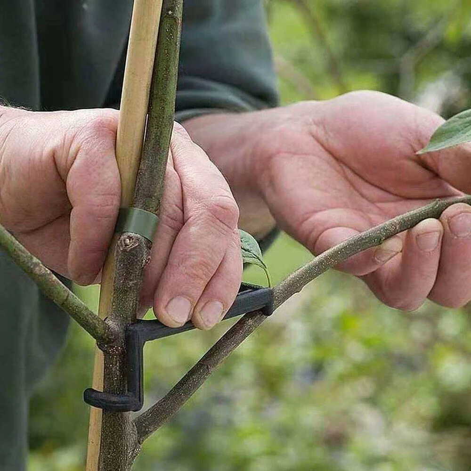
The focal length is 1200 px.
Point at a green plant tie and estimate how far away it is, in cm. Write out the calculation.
Position in the image: (137, 222)
Opposite edges: (117, 217), (156, 227)
Size in the image = √((156 - 117)² + (227 - 217)²) = 40 px
Actual size ≈ 1.7 cm
Distance = focal length · actual size / size in the image = 1200 · 1.7 / 40 = 51.0 cm
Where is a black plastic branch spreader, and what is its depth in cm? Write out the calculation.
Position in the image: (159, 331)
Opposite edges: (85, 401), (268, 288)
Size in the image = √((268 - 85)² + (401 - 288)²) = 215 px
Actual size ≈ 9.3 cm
Distance = focal length · actual size / size in the image = 1200 · 9.3 / 215 = 51.9 cm
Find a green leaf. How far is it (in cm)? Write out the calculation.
Position in the image: (252, 253)
Opposite edges: (239, 229), (271, 285)
Size in the image = √((271 - 239)² + (285 - 229)²) = 64 px
Actual size ≈ 3.2 cm
Distance = focal length · actual size / size in the image = 1200 · 3.2 / 64 = 60.0 cm
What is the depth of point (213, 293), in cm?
53.9
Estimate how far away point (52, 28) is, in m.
0.873
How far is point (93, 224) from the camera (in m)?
0.530
